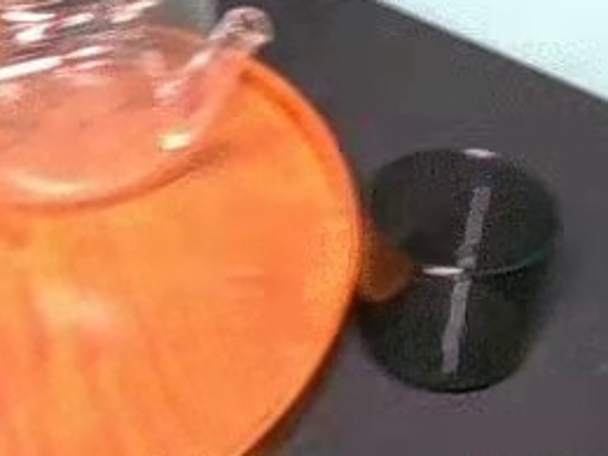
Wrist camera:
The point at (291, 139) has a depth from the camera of 17 inches.
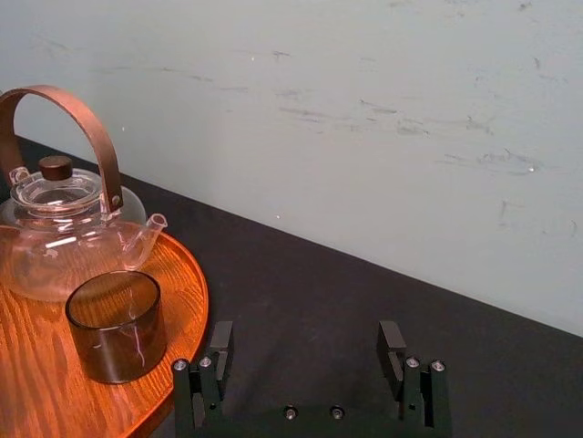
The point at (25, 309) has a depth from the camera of 13 inches.
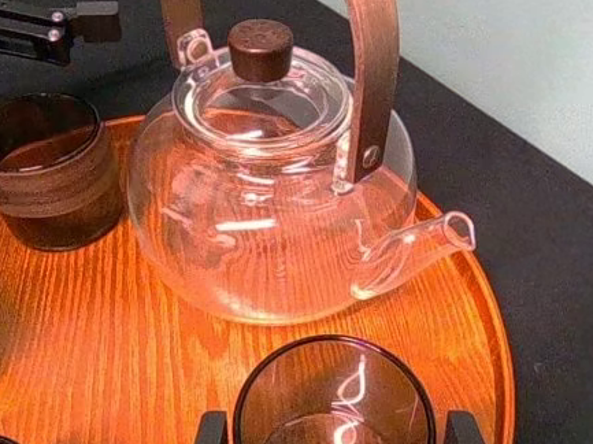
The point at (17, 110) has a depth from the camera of 12 inches.
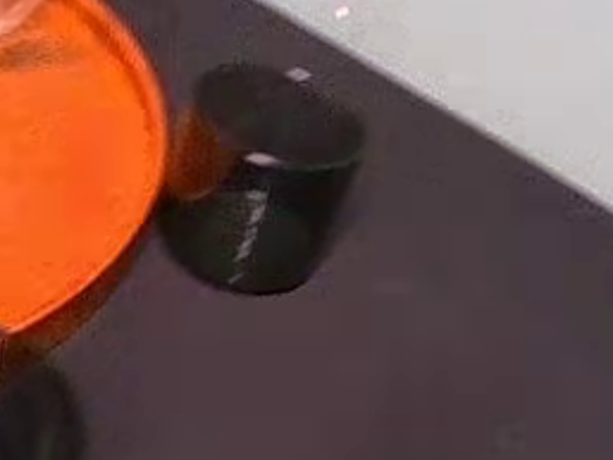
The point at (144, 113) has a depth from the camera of 16 inches.
